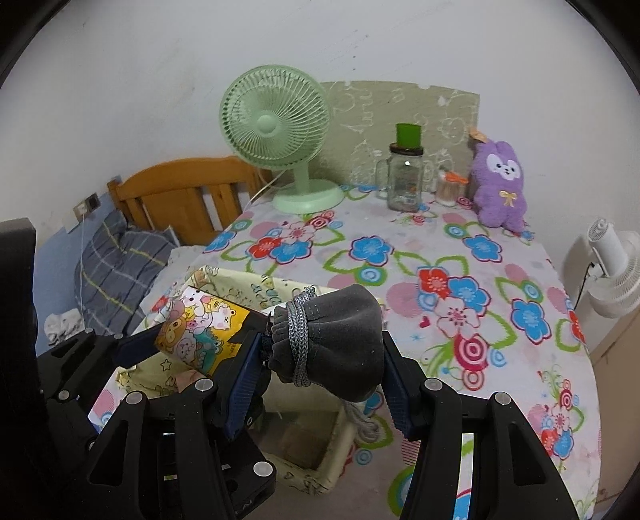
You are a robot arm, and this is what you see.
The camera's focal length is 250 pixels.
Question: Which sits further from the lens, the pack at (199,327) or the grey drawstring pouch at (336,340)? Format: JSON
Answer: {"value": "pack"}

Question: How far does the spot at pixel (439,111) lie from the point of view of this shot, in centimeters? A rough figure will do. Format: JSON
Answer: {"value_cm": 44}

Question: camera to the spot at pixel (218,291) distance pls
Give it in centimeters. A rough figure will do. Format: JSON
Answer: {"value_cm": 26}

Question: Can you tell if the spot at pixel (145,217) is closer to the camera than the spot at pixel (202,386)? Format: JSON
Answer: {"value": false}

